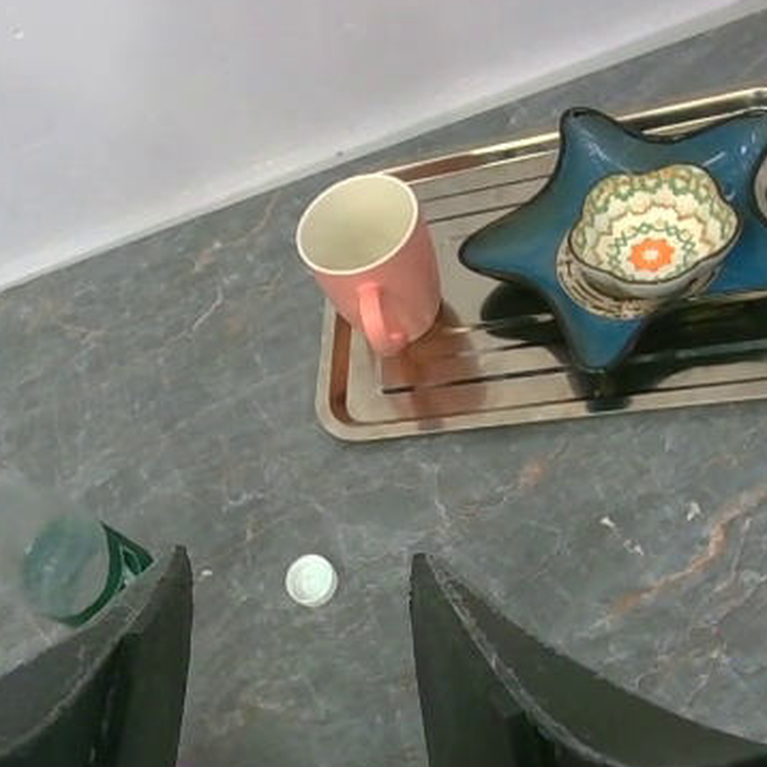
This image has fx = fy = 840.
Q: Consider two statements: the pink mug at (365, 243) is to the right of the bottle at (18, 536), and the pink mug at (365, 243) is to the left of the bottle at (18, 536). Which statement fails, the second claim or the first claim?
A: the second claim
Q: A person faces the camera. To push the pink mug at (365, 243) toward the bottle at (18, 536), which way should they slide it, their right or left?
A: right
